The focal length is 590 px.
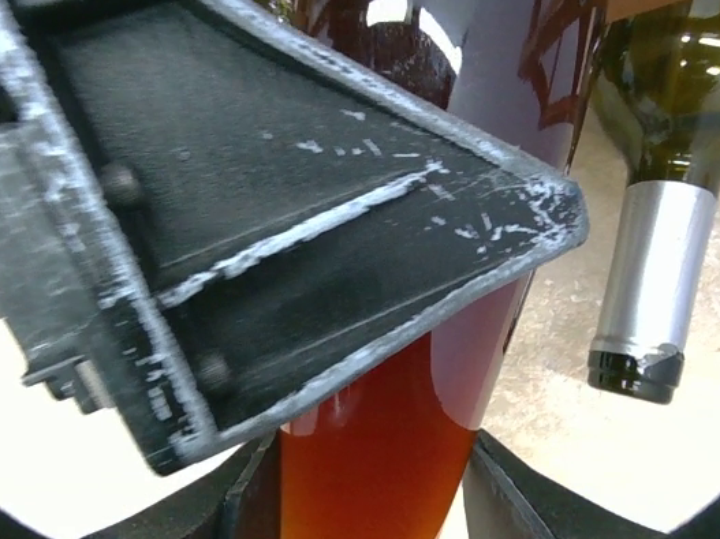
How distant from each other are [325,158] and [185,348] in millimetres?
34

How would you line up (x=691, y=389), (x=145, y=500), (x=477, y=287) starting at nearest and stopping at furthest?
(x=477, y=287) < (x=691, y=389) < (x=145, y=500)

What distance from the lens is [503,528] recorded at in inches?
3.62

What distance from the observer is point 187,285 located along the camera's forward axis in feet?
0.265

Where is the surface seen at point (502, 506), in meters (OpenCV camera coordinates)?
(0.023, 0.038, 0.092)

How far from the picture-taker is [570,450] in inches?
10.47

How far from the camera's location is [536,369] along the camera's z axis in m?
0.275

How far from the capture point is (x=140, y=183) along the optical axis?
0.081 m

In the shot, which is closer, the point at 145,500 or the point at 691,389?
the point at 691,389

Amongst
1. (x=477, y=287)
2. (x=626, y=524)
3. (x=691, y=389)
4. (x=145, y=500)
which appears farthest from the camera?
(x=145, y=500)

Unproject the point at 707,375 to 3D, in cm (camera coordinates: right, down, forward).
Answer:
(15.6, 4.8, 25.7)

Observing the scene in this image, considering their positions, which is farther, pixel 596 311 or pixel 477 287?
pixel 596 311

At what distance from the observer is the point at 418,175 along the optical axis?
0.094 metres

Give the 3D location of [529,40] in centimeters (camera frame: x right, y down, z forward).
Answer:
(3.3, -4.5, 11.6)

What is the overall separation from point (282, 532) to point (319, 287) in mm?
68

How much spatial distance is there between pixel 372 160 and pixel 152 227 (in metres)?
0.033

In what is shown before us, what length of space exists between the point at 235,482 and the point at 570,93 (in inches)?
3.88

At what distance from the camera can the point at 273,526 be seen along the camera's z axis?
0.112 metres

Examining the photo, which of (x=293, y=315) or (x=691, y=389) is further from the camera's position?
(x=691, y=389)

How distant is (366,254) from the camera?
0.092 metres

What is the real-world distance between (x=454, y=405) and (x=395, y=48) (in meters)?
0.071

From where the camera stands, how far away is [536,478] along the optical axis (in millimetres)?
98
